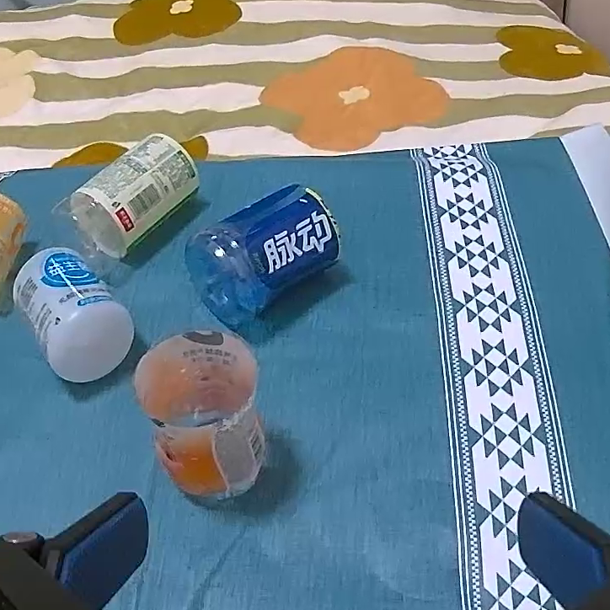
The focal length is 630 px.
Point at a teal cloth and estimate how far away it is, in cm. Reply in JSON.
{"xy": [361, 425], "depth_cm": 37.0}
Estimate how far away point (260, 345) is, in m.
0.407
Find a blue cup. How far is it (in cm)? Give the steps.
Position in the image: (265, 260)
Endpoints: (197, 293), (330, 210)
Apparent size = √((330 - 197)² + (293 - 210)²) = 157 px
Actual size ≈ 10.3 cm
Depth = focal length · actual size / apparent size = 630 · 10.3 / 157 = 41.3 cm
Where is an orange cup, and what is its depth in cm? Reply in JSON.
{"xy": [206, 416], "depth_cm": 27.5}
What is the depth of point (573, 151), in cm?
52.3
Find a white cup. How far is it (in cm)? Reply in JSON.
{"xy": [76, 315], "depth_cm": 34.8}
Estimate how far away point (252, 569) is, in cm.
31.7
